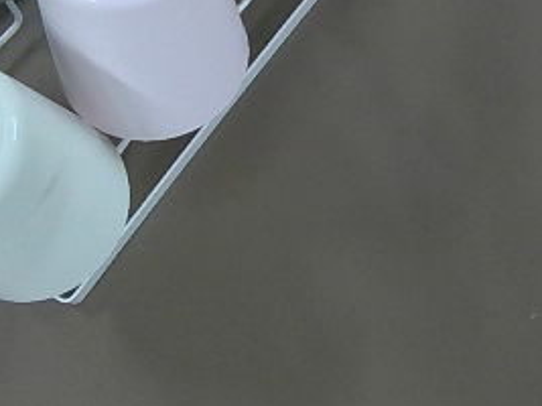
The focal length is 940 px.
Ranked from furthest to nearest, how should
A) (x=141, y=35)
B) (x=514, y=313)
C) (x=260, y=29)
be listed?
(x=260, y=29) > (x=514, y=313) > (x=141, y=35)

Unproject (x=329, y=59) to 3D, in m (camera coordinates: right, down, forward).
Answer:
(0.029, -0.070, 0.462)

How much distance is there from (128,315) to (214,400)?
5.6 centimetres

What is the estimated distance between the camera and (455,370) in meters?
0.43

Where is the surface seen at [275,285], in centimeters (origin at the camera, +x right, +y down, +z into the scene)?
(0.2, 3.9, 44.7)

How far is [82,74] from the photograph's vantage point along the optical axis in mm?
342

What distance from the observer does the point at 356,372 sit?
0.44 meters

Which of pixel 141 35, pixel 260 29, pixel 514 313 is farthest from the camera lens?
pixel 260 29

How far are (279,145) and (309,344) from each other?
0.315ft

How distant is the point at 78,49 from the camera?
327 mm

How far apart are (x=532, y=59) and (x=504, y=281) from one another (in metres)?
0.11

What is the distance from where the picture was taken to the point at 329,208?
1.480 ft

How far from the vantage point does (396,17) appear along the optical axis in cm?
46.3

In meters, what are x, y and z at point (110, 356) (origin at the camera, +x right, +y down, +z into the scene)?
(-0.074, 0.071, 0.448)

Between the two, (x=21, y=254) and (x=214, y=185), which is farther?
(x=214, y=185)

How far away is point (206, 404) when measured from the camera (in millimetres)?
441

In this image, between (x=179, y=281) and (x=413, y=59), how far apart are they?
0.15 meters

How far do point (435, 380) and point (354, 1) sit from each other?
18.9 cm

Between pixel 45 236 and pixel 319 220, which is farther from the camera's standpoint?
pixel 319 220

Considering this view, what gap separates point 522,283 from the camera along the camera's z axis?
0.44 meters

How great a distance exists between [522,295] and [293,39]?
0.17m

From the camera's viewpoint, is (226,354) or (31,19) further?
(31,19)

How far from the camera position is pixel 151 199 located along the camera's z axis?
453 millimetres
